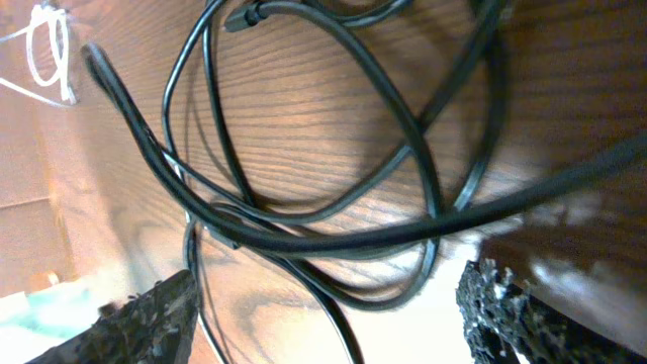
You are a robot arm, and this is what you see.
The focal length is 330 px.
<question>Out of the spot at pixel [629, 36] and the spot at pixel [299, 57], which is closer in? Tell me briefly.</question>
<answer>Should be the spot at pixel [629, 36].</answer>
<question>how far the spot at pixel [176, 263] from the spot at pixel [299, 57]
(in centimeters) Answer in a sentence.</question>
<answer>It comes to 22.7cm.</answer>
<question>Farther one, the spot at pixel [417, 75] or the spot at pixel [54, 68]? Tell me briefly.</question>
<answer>The spot at pixel [54, 68].</answer>
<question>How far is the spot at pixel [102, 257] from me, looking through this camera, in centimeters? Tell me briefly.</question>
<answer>Close to 51.9cm.</answer>
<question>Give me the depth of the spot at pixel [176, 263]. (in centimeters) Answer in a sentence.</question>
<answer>It's roughly 28.2cm from the lens.</answer>
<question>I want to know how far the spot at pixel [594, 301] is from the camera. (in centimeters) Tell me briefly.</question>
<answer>About 7.9cm.</answer>
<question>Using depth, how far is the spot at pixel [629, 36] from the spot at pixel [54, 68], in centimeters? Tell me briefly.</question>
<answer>Approximately 60.4cm.</answer>
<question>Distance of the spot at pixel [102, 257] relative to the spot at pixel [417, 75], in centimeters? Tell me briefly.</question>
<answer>Close to 58.5cm.</answer>
